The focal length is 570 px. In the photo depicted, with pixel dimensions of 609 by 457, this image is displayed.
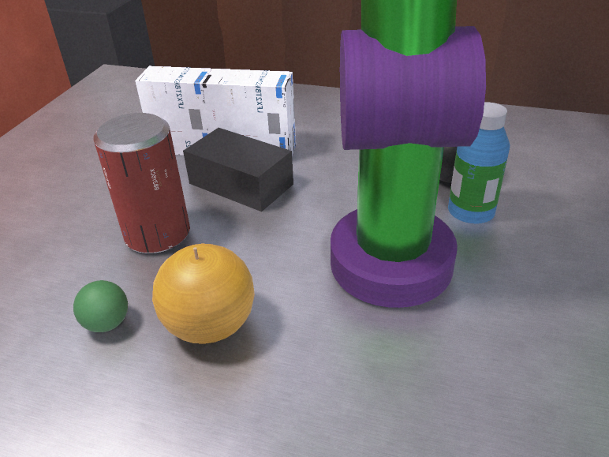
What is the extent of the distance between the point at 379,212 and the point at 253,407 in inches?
7.02

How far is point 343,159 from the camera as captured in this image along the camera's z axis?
0.676 metres

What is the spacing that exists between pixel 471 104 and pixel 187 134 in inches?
15.33

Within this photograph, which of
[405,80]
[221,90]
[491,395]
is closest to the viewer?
[405,80]

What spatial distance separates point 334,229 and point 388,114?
0.161 m

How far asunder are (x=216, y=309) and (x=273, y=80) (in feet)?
1.002

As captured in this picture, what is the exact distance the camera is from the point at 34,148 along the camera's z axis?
2.367 ft

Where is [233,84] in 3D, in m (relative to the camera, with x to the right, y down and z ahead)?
(-0.079, -0.159, 0.625)

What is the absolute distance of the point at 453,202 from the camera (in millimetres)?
575

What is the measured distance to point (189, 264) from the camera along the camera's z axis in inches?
16.93

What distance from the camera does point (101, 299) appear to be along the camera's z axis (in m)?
0.453

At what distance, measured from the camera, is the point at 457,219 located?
579 mm

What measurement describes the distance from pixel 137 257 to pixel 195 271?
0.149 m

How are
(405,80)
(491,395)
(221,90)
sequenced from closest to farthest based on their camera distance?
(405,80), (491,395), (221,90)

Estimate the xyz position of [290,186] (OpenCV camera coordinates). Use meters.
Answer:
(-0.015, -0.047, 0.636)

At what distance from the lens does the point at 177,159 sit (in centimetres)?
68.9

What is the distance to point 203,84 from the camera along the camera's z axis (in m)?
0.631

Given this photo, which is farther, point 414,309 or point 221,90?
point 221,90

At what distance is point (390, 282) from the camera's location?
466 millimetres

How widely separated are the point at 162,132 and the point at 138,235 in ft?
0.343

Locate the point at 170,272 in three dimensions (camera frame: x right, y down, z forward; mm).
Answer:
(-101, 33, 430)

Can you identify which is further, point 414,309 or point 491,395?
point 414,309
